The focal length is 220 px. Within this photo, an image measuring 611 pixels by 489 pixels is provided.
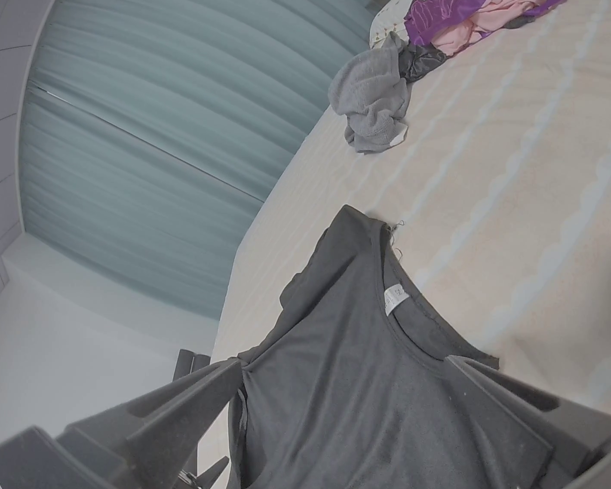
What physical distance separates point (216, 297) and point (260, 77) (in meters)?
2.050

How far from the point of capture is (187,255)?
195.0cm

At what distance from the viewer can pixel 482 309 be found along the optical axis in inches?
5.01

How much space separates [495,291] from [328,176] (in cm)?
45.6

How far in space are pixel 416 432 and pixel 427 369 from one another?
1.98 inches

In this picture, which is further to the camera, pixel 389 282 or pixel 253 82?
pixel 253 82

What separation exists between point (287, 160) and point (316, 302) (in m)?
1.397

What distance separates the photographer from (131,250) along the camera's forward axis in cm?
186.3

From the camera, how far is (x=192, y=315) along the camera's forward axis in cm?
238.6

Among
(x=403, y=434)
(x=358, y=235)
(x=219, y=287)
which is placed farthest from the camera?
(x=219, y=287)

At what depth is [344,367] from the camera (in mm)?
220

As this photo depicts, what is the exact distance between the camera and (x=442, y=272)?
17.1 cm

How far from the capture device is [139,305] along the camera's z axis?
2.089 m

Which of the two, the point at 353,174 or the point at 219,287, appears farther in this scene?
the point at 219,287

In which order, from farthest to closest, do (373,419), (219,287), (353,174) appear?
(219,287) > (353,174) > (373,419)

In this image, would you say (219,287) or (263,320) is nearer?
(263,320)

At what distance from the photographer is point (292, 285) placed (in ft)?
1.213

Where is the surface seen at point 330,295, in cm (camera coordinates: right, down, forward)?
(3.4, 7.0, 30.2)

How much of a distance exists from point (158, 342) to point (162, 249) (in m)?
1.000

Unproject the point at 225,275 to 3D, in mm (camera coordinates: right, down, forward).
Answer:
(-776, 290, 2121)

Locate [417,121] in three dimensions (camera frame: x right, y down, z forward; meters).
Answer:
(0.171, -0.197, 0.297)

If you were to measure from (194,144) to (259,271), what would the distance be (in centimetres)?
120.4

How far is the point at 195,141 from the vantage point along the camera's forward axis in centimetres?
140.3
